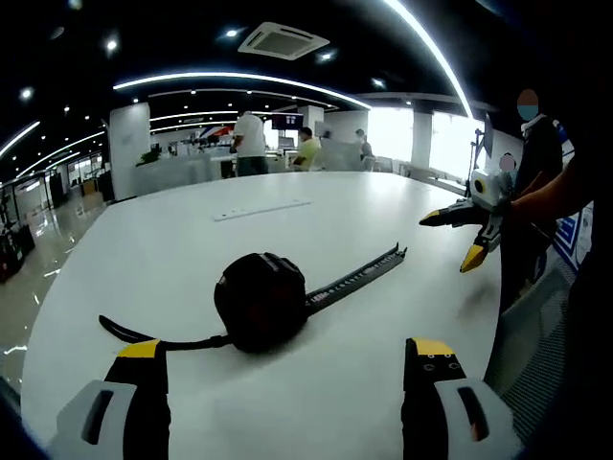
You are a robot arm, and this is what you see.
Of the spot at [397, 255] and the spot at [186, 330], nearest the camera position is the spot at [186, 330].
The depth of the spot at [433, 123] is 345 centimeters.
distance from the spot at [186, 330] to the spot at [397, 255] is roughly 34 centimeters
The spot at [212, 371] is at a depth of 15 centimeters.
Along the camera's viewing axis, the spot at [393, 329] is 20 centimeters out.
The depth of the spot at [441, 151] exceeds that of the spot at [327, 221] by 306 centimeters.
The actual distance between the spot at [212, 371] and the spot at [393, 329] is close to 20 centimeters.
